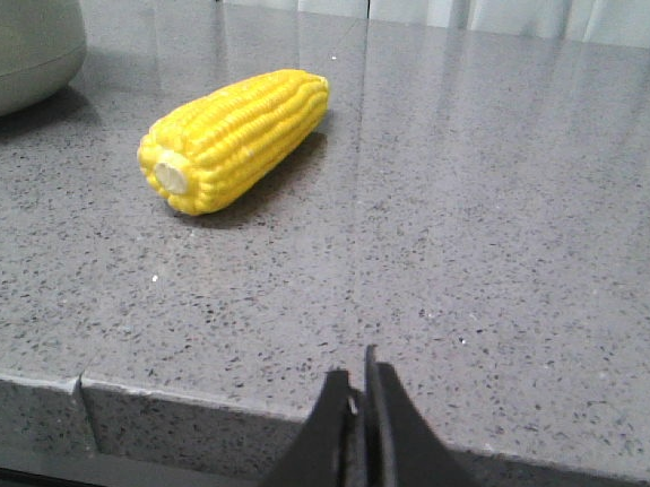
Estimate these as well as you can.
How much approach distance remains between the fingertips and the corn? In mm, please. Answer in a sentence.
Answer:
The gripper's remaining advance to be level with the corn is 153 millimetres.
To center the corn on the gripper's axis, what sideways and vertical motion is required? In mm, please. Answer in a sentence.
Answer:
Depth aside, aligning with the corn needs a move of 70 millimetres left and 27 millimetres up.
